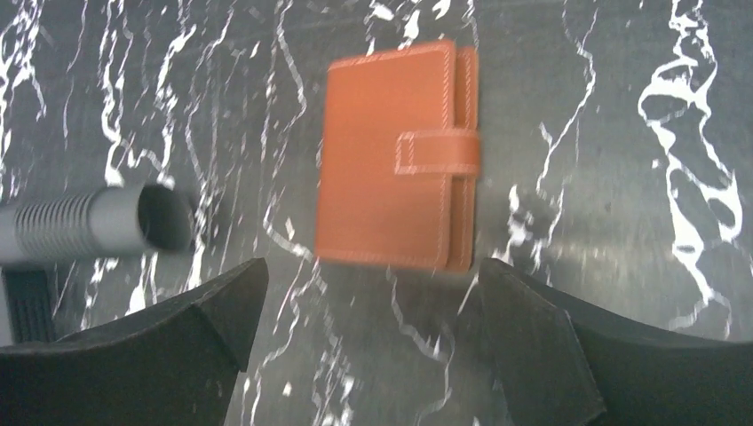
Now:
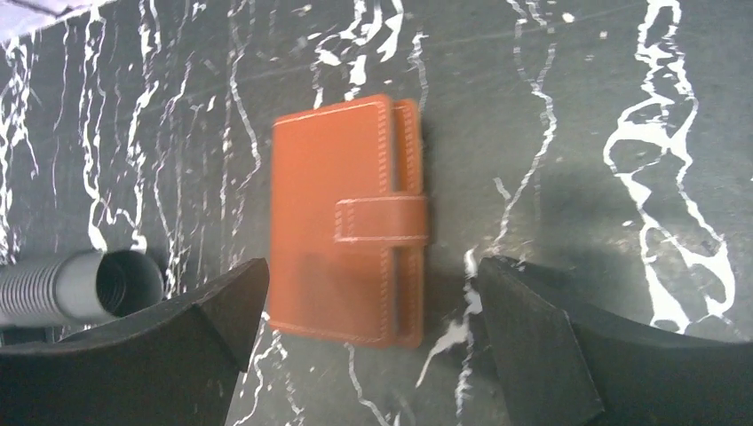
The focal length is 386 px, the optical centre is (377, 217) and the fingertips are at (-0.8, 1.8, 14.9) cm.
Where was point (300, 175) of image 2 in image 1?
[357, 114]
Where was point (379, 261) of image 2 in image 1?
[437, 188]
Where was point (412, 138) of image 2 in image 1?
[471, 82]
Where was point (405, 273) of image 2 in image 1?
[459, 203]
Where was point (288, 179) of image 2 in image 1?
[343, 118]
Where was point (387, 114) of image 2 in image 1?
[452, 59]
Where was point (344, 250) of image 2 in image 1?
[402, 179]
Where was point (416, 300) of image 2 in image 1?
[467, 228]
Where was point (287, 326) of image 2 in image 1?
[334, 251]
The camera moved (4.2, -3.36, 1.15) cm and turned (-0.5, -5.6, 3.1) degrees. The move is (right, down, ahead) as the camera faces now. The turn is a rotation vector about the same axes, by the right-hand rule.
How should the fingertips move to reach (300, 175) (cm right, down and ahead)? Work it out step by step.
In image 1: (357, 114)
Lens distortion: small
With the camera's turn undone = (357, 114) rotated by (0.5, 5.6, -3.1) degrees = (389, 111)
Shift in x = 389 - 300 = 89 px
Pixels from centre = 389 - 377 = 12 px
Depth = (focal length × move right - pixels from centre × move ahead) / shift = (386 × 4.2 - 12 × 1.15) / 89 = (1621.2 - 13.8) / 89 = 1607.4 / 89 = 18.1 cm
Right of the camera = (x - centre x) × depth / focal length = (300 - 377) × 18.1 / 386 = -3.6 cm
Down from the camera = (y - centre y) × depth / focal length = (175 - 217) × 18.1 / 386 = -2.0 cm
Offset = (right, down, depth) - fingertips = (-3.6, -2.0, 18.1) - (-0.8, 1.8, 14.9) = (-2.8, -3.8, 3.2) cm
Between the fingers? no
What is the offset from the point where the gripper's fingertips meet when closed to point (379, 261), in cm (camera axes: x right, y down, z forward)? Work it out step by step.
In image 1: (437, 188)
Lens distortion: small
With the camera's turn undone = (437, 188) rotated by (0.5, 5.6, -3.1) degrees = (475, 180)
Shift in x = 475 - 379 = 96 px
Pixels from centre = 475 - 377 = 98 px
Depth = (focal length × move right - pixels from centre × move ahead) / shift = (386 × 4.2 - 98 × 1.15) / 96 = (1621.2 - 112.7) / 96 = 1508.5 / 96 = 15.7 cm
Right of the camera = (x - centre x) × depth / focal length = (379 - 377) × 15.7 / 386 = 0.1 cm
Down from the camera = (y - centre y) × depth / focal length = (261 - 217) × 15.7 / 386 = 1.8 cm
Offset = (right, down, depth) - fingertips = (0.1, 1.8, 15.7) - (-0.8, 1.8, 14.9) = (0.9, 0.0, 0.8) cm
Between the fingers? yes
